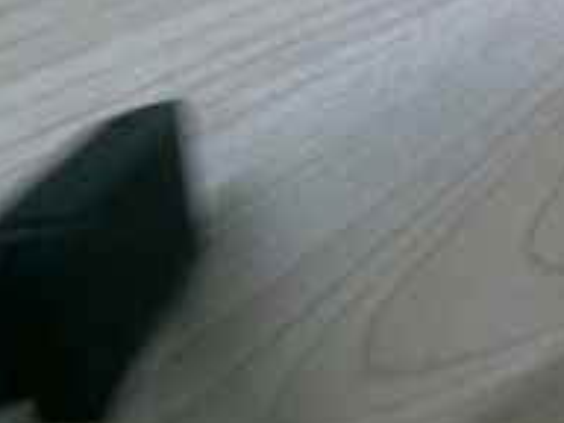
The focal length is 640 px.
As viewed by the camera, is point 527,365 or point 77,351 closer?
point 77,351

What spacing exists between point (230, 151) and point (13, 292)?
50 mm

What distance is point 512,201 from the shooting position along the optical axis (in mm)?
100

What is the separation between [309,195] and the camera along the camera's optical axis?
10.6cm

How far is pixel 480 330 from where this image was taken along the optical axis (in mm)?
95

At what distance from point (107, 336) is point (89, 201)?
1.5cm

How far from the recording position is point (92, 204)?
0.072 m

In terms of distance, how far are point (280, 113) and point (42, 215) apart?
0.167 feet

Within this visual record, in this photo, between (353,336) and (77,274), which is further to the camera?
(353,336)

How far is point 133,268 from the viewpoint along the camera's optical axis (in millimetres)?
79

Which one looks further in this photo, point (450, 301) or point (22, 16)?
point (22, 16)

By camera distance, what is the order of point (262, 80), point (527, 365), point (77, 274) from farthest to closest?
point (262, 80) → point (527, 365) → point (77, 274)

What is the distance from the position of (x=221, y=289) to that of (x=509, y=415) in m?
0.048

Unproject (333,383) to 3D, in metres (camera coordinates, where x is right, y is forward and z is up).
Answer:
(0.008, 0.097, -0.025)

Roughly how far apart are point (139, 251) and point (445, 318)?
0.151 ft

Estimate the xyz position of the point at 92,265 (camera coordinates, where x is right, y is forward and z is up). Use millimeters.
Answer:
(-19, 72, -5)

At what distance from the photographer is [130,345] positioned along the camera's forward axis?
3.13 inches

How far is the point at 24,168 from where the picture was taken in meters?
0.116

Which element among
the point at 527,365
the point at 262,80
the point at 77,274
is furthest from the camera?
the point at 262,80

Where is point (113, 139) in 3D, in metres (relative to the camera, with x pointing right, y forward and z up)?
(-0.021, 0.085, 0.009)

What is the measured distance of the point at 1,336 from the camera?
70 millimetres

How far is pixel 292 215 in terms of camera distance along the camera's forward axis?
4.16 inches

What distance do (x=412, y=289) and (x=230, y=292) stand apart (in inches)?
1.12
